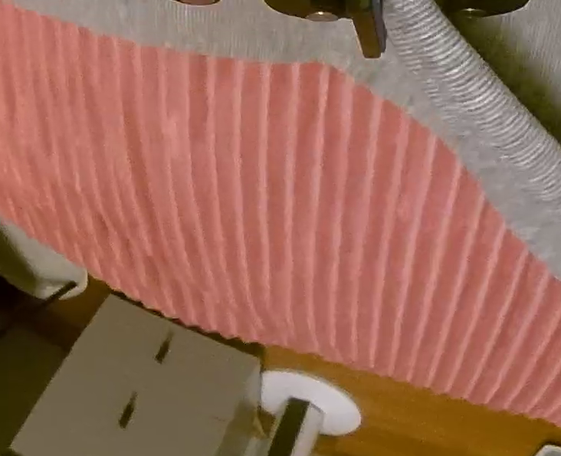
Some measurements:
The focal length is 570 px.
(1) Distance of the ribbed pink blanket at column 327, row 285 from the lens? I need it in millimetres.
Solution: 258 millimetres.
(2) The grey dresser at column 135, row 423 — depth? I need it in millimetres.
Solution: 1229 millimetres.
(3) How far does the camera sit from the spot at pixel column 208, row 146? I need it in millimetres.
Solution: 230 millimetres.
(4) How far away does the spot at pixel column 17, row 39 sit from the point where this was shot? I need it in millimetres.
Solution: 235 millimetres.
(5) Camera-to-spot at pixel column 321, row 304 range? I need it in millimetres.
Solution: 269 millimetres.
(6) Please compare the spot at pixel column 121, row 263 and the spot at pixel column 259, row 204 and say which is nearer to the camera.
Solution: The spot at pixel column 259, row 204.
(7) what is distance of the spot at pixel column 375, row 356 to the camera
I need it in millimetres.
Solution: 284 millimetres.
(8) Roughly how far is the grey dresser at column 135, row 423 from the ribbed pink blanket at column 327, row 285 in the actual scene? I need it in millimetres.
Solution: 1116 millimetres.
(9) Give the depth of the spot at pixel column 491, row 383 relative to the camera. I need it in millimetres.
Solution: 257 millimetres.
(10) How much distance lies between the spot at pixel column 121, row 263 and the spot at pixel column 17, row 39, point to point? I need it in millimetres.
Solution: 134 millimetres.
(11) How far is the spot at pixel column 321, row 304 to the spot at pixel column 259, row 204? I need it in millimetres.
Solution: 60 millimetres.
